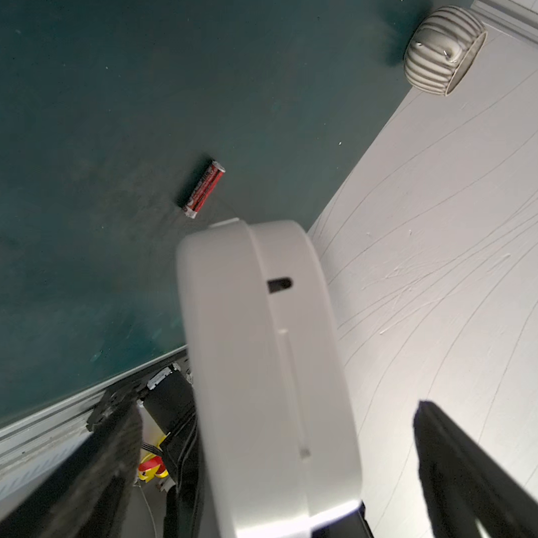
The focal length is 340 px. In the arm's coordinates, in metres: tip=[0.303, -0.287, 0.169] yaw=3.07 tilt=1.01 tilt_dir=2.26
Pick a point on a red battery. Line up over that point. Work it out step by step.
Red battery: at (203, 194)
Spot straight below the gripper: (6, 121)
Error right in the image ≈ 0.069 m
Error up in the image ≈ -0.129 m
Image right, in the arm's axes = (cos(yaw), sin(yaw)) = (cos(3.07), sin(3.07)) = (-0.997, 0.072)
Image up, in the arm's axes = (-sin(yaw), cos(yaw)) = (-0.072, -0.997)
Move = error right × image right + error up × image up = 0.069 × (-0.997, 0.072) + (-0.129) × (-0.072, -0.997) = (-0.060, 0.134) m
Target = tip + move = (0.303, -0.287) + (-0.060, 0.134) = (0.243, -0.153) m
Length of the move = √((-0.060)² + 0.134²) = 0.147 m
Lined up before moving (within 0.02 m)? 0.147 ≥ 0.02, so no
